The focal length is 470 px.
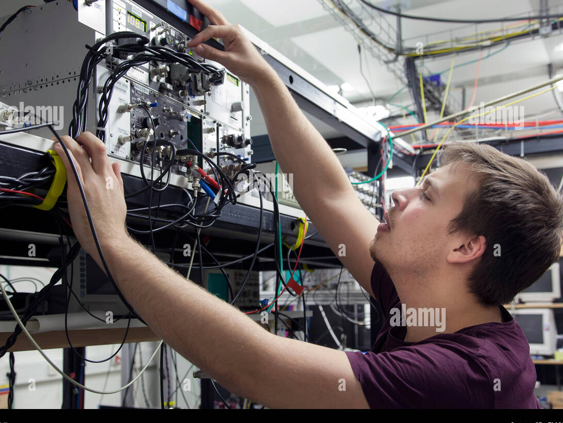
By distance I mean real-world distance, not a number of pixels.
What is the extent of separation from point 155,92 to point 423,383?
2.45 ft

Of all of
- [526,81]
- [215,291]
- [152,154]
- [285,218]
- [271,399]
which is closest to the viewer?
[271,399]

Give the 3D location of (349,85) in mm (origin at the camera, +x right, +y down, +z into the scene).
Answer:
(708, -1309, 4962)

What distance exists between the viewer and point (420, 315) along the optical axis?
1.01 metres

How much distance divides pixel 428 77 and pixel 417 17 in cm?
103

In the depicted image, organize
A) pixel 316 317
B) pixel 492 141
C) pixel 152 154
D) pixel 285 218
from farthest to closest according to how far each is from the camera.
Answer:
pixel 316 317
pixel 492 141
pixel 285 218
pixel 152 154

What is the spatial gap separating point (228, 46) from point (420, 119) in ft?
8.97

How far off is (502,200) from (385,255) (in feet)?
0.85

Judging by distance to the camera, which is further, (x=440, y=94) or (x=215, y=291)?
(x=440, y=94)

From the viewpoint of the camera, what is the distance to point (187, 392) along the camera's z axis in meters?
4.35

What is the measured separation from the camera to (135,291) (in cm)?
71

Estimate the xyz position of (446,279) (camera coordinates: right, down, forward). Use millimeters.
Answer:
(347, 144, 1016)

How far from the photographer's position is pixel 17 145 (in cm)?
66

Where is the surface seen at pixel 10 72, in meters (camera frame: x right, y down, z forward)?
(-0.58, -0.30, 1.00)

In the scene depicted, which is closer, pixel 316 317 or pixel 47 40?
pixel 47 40

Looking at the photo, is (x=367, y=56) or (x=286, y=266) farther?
(x=367, y=56)

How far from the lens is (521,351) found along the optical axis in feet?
2.92

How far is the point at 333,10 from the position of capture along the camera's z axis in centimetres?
302

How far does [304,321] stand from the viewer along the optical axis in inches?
79.1

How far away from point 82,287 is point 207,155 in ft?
1.76

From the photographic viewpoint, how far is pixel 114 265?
719 millimetres

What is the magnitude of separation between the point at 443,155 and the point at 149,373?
403 centimetres

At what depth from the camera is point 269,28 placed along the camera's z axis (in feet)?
12.8
